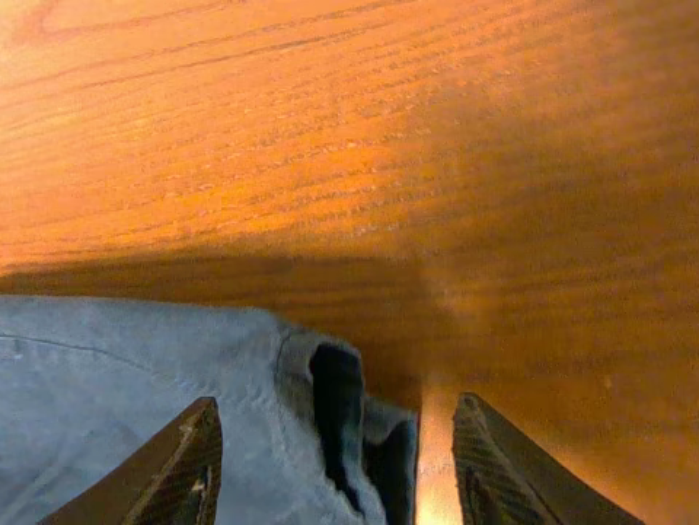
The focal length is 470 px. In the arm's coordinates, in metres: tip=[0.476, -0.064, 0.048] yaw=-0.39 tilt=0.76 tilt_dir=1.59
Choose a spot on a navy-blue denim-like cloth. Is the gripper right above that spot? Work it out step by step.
Navy-blue denim-like cloth: pixel (28, 385)
Where the gripper would land: (393, 418)
Gap right in the picture ≈ -0.145 m
Gap up in the picture ≈ 0.008 m
Picture right, in the arm's axes = (cos(yaw), sin(yaw)) = (cos(-0.39), sin(-0.39)) = (0.925, -0.380)
Picture up, in the arm's axes = (-sin(yaw), cos(yaw)) = (0.380, 0.925)
Move = gap right × picture right + gap up × picture up = -0.145 × (0.925, -0.380) + 0.008 × (0.380, 0.925) = (-0.131, 0.062) m
Goal = tip + move = (0.476, -0.064) + (-0.131, 0.062) = (0.345, -0.002) m
Distance to move = √((-0.131)² + 0.062²) = 0.145 m
Lined up (within 0.02 m)? 0.145 ≥ 0.02, so no
